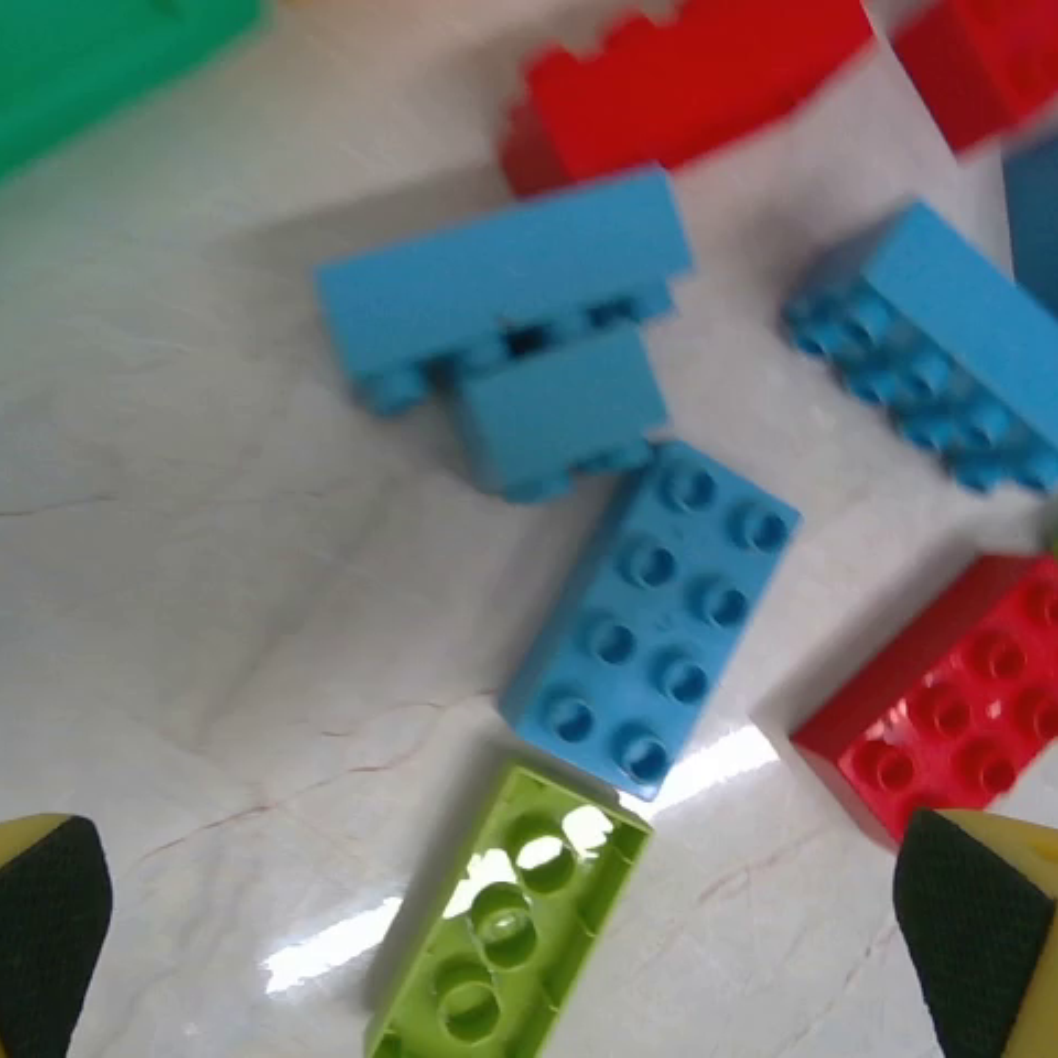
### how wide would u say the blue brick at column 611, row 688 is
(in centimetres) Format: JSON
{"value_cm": 3.3}

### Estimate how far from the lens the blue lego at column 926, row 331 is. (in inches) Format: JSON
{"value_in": 6.2}

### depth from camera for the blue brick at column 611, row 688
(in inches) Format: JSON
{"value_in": 6.4}

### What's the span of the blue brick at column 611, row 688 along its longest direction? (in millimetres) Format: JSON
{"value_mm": 62}

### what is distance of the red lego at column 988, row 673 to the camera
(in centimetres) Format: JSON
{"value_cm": 17.3}

